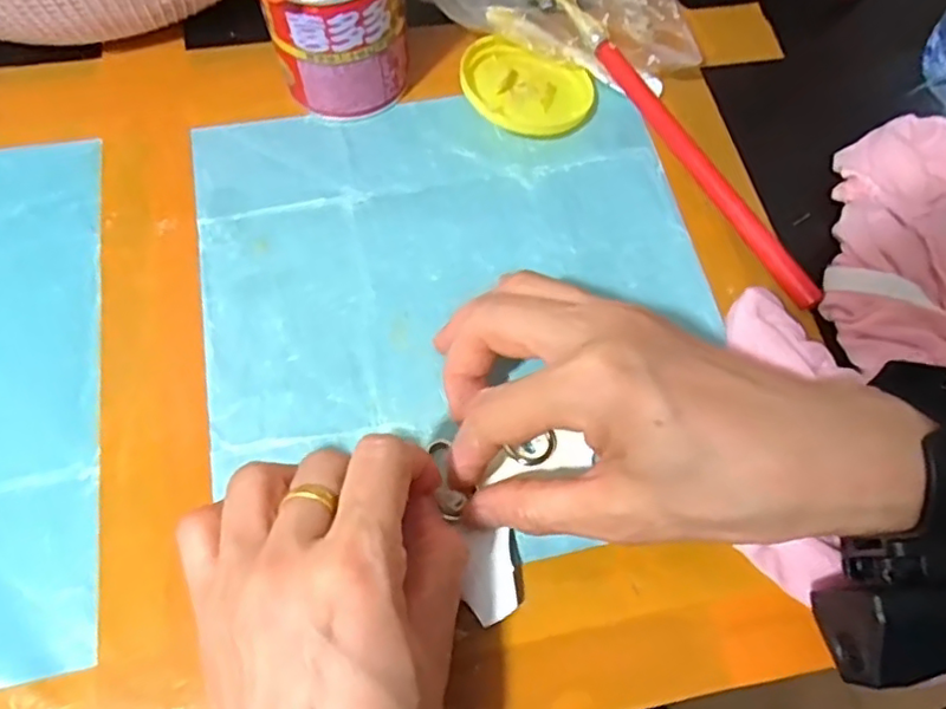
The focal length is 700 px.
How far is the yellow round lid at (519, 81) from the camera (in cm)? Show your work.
Opposite edges: (459, 61), (592, 112)
Actual span ≈ 7.1 cm
Span in the image = √((592 − 459)² + (112 − 61)²) = 142 px
Depth = focal length × actual span / span in the image = 700 × 7.1 / 142 = 35.0 cm
